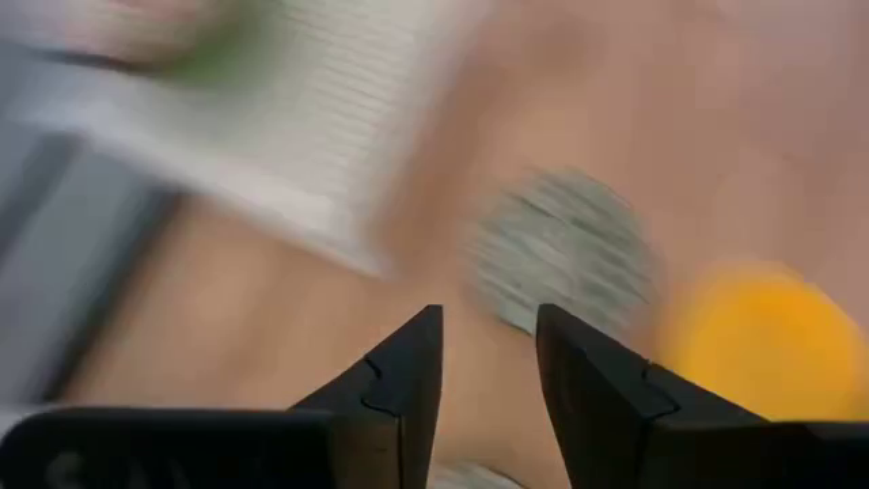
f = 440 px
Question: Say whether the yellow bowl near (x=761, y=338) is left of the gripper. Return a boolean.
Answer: false

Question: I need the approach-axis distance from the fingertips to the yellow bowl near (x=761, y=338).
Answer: Roughly 17.4 cm.

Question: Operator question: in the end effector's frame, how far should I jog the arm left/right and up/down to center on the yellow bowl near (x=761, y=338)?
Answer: Right by 21.9 cm, down by 11.0 cm.

